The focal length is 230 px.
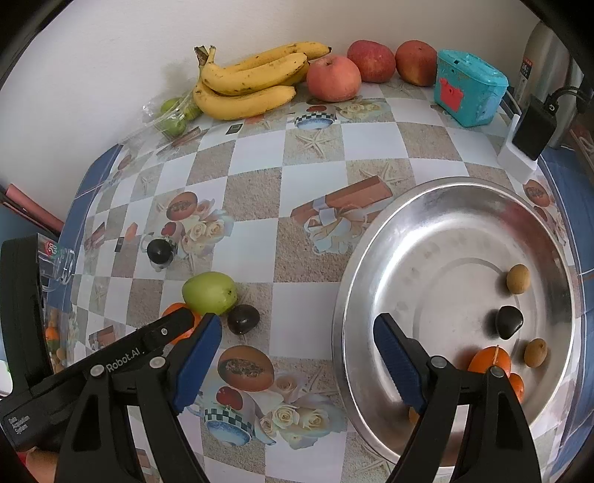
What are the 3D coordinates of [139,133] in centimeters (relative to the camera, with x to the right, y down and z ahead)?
(-27.3, -21.3, 28.5)

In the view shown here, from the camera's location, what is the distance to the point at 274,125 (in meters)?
0.256

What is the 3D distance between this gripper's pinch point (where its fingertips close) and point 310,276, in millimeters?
60

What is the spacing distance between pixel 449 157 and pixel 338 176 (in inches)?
5.04

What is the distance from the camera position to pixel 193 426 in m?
0.159

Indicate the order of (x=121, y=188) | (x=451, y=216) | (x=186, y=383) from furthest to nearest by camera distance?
(x=121, y=188)
(x=451, y=216)
(x=186, y=383)

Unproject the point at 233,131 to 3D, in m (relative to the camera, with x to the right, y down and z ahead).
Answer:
(-0.087, -0.172, 0.274)

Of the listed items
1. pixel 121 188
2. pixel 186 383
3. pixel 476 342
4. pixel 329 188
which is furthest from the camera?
pixel 121 188

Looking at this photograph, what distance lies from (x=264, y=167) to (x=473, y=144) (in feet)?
0.829

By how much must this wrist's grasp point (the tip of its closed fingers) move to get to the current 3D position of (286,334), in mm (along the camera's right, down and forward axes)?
(-9, 27, 45)

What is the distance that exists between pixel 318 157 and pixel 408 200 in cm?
11.1

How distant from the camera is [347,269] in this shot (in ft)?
0.480

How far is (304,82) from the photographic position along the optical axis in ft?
0.928

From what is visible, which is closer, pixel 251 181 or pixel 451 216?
pixel 451 216

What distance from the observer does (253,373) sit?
16.9cm

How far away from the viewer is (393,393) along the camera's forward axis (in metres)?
0.135

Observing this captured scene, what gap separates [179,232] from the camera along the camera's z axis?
0.240 m

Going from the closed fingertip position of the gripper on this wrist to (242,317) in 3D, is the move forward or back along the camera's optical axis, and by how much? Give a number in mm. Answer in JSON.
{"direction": "forward", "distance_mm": 37}

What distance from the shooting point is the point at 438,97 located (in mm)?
202

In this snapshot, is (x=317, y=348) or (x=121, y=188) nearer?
(x=317, y=348)

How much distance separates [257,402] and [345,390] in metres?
0.081

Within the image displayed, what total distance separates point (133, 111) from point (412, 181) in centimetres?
60.2

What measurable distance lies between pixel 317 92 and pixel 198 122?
0.218 metres

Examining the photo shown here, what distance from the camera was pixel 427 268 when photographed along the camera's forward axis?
0.529 feet

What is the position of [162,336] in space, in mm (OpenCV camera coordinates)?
(-89, 54, 127)

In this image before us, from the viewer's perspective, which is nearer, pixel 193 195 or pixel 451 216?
pixel 451 216

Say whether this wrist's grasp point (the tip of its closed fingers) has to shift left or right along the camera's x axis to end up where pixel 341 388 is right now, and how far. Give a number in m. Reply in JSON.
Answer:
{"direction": "right", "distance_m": 0.027}
